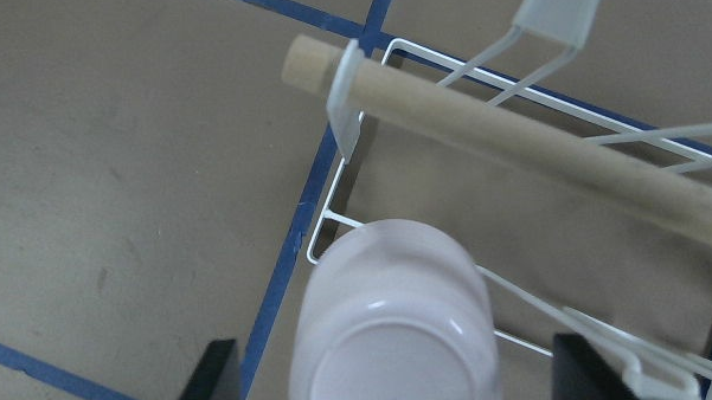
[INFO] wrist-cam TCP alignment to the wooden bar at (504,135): 2.6 cm to the right and 6.4 cm up
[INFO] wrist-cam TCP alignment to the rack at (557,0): 4.6 cm to the right and 10.1 cm up
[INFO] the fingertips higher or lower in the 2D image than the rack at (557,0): lower
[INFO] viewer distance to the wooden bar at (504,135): 13.6 cm
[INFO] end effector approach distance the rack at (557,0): 0.6 cm
